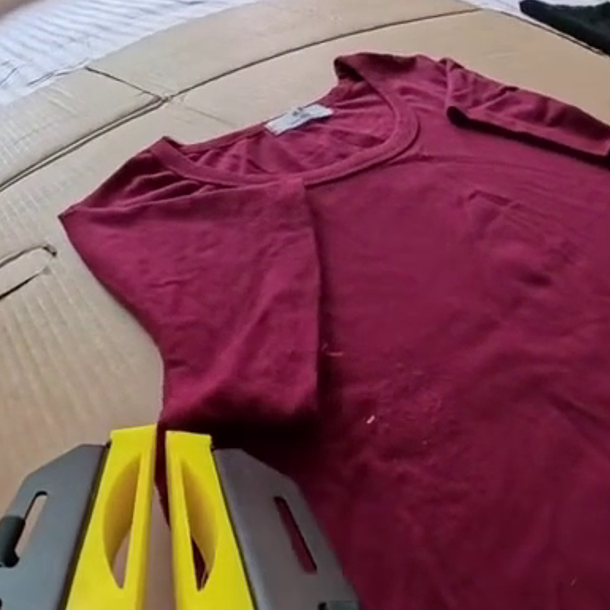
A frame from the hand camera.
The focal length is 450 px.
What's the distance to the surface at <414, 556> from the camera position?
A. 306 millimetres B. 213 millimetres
B

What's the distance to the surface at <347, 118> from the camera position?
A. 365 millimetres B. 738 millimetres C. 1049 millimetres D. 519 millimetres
D

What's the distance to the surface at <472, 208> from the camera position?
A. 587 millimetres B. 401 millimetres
B

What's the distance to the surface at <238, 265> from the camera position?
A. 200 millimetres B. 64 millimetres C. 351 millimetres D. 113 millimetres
C

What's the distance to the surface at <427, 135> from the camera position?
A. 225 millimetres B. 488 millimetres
B

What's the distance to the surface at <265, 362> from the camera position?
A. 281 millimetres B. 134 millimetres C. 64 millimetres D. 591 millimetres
A

